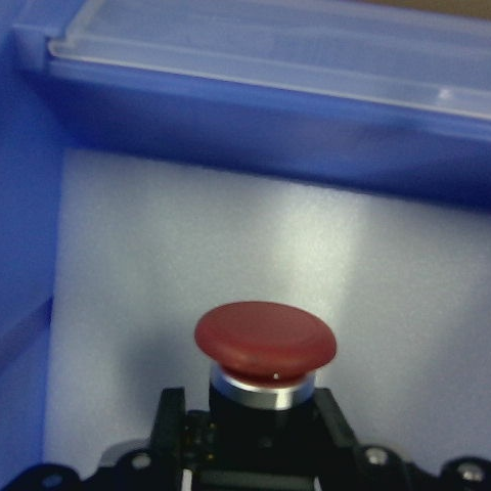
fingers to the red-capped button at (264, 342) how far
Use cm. Approximately 4.7 cm.
